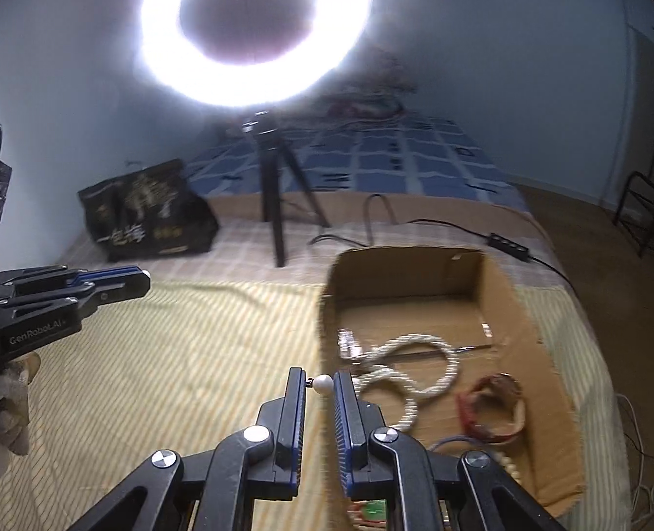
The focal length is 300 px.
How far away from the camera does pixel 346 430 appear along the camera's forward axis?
7.4 centimetres

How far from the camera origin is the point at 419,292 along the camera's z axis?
1.039 feet

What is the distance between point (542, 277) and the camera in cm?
33.6

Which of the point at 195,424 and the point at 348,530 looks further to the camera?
the point at 195,424

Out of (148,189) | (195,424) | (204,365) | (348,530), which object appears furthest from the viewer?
(148,189)

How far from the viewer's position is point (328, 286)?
0.265 m

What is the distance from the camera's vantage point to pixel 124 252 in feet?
1.404

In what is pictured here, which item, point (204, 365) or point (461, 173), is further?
point (461, 173)

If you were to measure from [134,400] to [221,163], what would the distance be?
2.530 feet

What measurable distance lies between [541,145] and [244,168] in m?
1.591

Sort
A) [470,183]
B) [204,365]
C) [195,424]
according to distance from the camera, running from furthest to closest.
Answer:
[470,183] > [204,365] > [195,424]

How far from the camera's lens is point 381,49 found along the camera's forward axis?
33.96 inches

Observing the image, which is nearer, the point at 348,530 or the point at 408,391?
the point at 348,530

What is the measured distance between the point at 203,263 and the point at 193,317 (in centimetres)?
10.9

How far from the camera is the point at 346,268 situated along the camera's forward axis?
0.298 metres

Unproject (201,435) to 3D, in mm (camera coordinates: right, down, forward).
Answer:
(-108, 144, 209)

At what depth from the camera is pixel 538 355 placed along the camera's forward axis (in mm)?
190

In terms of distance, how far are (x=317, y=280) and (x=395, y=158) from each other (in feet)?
1.797

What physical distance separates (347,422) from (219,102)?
14.50 inches

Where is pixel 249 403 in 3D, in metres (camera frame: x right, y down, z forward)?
(-0.067, 0.119, 0.235)

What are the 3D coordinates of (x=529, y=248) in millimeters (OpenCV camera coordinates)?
(300, -34, 372)

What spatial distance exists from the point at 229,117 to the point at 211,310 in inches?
38.98

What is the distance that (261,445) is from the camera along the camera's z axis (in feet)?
0.211
